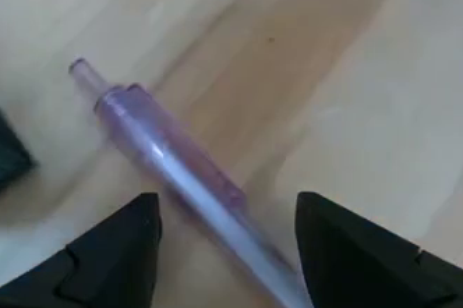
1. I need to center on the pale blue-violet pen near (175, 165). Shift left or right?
My answer: left.
